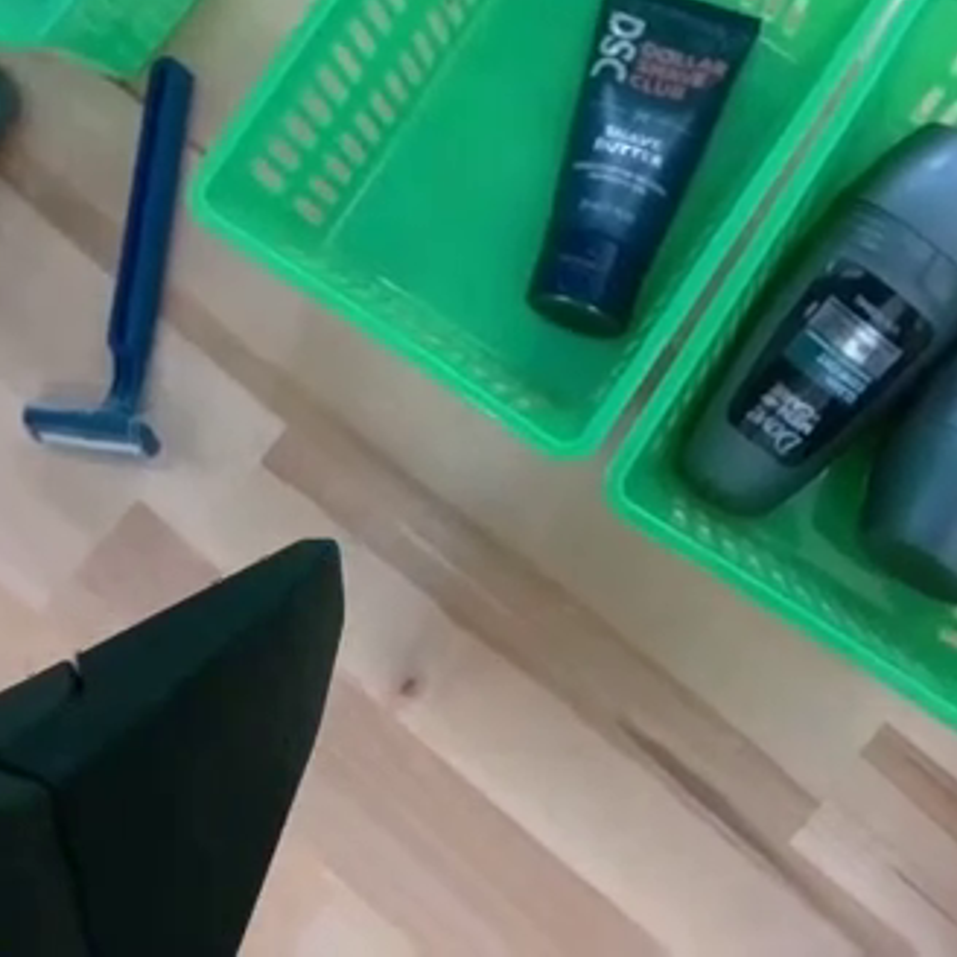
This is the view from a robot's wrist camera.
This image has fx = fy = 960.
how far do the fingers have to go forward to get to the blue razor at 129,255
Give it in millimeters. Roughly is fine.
173 millimeters.
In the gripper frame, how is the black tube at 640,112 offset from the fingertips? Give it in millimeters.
Right by 2 millimeters, up by 46 millimeters, forward by 177 millimeters.
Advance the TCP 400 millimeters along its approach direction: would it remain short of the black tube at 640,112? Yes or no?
No.
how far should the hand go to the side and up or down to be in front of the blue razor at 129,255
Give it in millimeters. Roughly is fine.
Left by 142 millimeters, up by 8 millimeters.
